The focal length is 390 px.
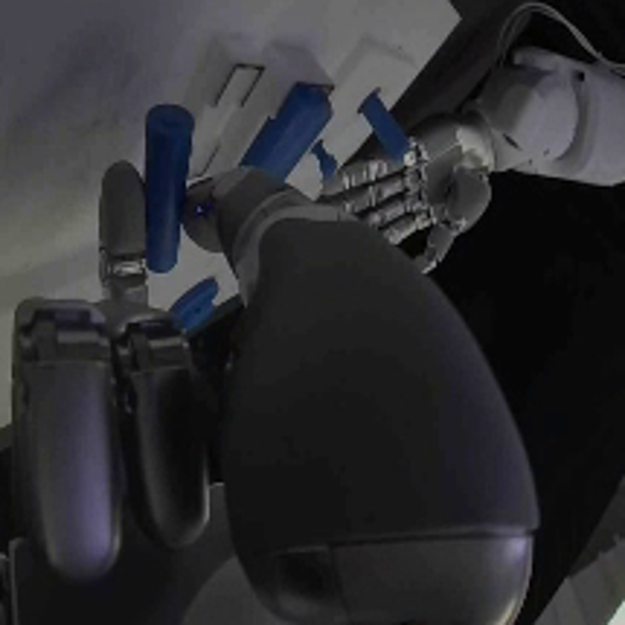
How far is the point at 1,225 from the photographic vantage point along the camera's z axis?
0.12 metres

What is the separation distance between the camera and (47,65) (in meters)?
0.09

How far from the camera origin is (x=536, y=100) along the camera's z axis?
1.248ft

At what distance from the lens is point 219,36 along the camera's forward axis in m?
0.13

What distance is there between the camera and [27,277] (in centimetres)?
15.1

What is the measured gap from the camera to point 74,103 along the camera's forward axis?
104mm

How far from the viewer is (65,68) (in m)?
0.09

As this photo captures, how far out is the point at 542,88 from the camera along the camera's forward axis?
0.38 metres
